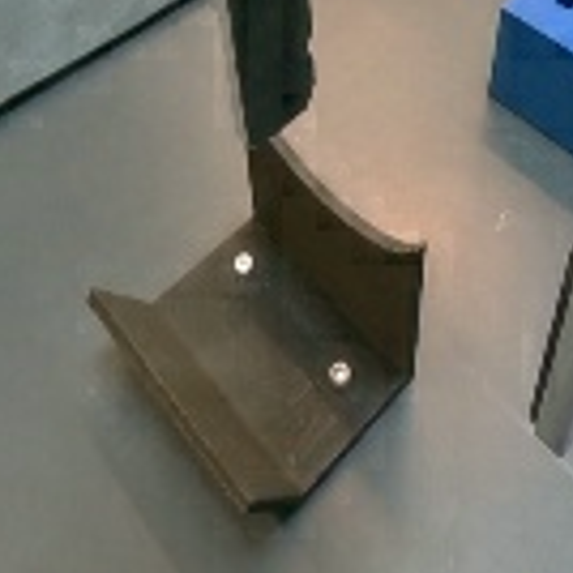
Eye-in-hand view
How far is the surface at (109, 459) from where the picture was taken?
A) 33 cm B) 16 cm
A) 33 cm
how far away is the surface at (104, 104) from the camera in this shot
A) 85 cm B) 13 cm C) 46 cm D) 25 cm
C) 46 cm
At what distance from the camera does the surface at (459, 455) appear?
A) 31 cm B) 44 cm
A) 31 cm
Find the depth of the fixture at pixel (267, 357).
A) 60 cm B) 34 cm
B) 34 cm
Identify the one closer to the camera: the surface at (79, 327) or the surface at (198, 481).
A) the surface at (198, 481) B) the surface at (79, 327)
A) the surface at (198, 481)
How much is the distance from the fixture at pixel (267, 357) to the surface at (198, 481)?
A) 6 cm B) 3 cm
A) 6 cm
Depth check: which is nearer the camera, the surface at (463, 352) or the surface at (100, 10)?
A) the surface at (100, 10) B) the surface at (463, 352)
B) the surface at (463, 352)
